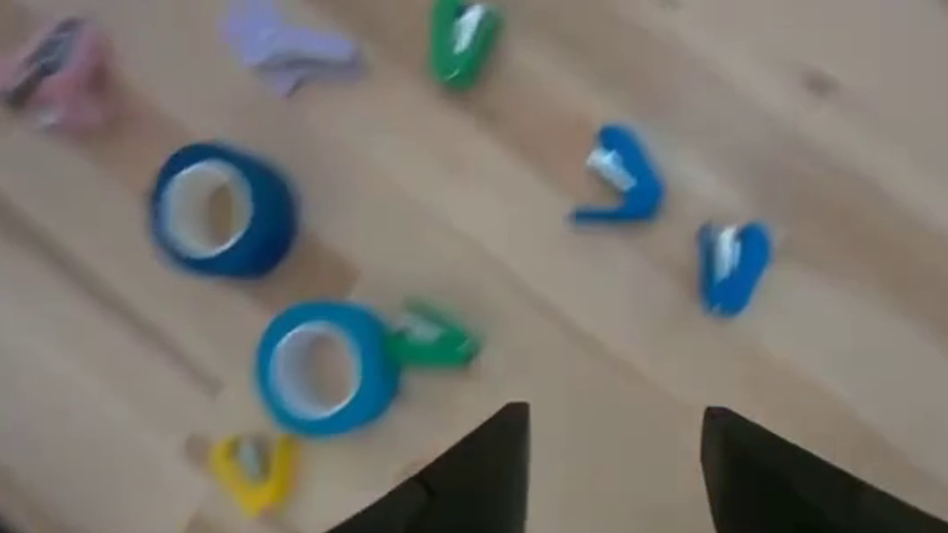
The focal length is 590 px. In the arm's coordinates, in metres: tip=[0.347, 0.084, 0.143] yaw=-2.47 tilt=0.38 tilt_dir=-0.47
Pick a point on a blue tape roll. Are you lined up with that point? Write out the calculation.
Blue tape roll: pixel (206, 168)
Spot straight below the gripper: (643, 364)
Gap right in the picture ≈ -0.198 m
Gap up in the picture ≈ 0.087 m
Picture right, in the arm's axes = (cos(yaw), sin(yaw)) = (cos(-2.47), sin(-2.47)) = (-0.783, -0.622)
Picture up, in the arm's axes = (-sin(yaw), cos(yaw)) = (0.622, -0.783)
Move = gap right × picture right + gap up × picture up = -0.198 × (-0.783, -0.622) + 0.087 × (0.622, -0.783) = (0.209, 0.055) m
Target = tip + move = (0.347, 0.084) + (0.209, 0.055) = (0.556, 0.139) m
Length of the move = √(0.209² + 0.055²) = 0.216 m
Lined up (within 0.02 m)? 0.216 ≥ 0.02, so no
